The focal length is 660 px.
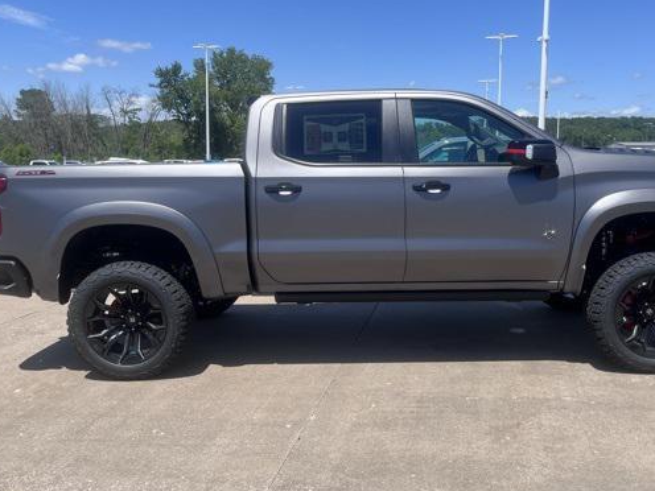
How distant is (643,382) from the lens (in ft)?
14.5

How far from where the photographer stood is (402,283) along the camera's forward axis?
15.2 ft

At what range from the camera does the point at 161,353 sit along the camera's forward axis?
186 inches

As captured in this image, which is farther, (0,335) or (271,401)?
(0,335)

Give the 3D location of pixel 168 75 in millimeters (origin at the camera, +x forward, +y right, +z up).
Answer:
(64544, -15354, 16424)

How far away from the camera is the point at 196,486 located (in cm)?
330

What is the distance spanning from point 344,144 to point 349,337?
1828 millimetres

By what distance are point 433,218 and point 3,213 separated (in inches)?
116

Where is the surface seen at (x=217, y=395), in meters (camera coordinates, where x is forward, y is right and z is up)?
(4.49, -0.73, -1.00)

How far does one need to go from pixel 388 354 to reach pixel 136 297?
6.35 ft

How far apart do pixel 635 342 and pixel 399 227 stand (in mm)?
1840

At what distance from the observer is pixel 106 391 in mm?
4648

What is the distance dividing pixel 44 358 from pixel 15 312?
185 centimetres

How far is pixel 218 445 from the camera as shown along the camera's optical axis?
3.73 metres

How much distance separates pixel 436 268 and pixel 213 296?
5.18ft

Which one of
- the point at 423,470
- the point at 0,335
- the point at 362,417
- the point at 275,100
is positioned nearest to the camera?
the point at 423,470

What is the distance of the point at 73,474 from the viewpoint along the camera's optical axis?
3.47 metres

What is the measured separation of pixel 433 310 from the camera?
21.3 feet

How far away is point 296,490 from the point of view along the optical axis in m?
3.22

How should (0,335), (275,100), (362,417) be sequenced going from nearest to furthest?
(362,417) < (275,100) < (0,335)

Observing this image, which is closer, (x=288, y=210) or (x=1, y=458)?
(x=1, y=458)

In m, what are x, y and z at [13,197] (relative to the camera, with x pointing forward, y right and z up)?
(4.64, -2.14, 0.33)

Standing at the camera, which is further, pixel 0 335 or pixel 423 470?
pixel 0 335
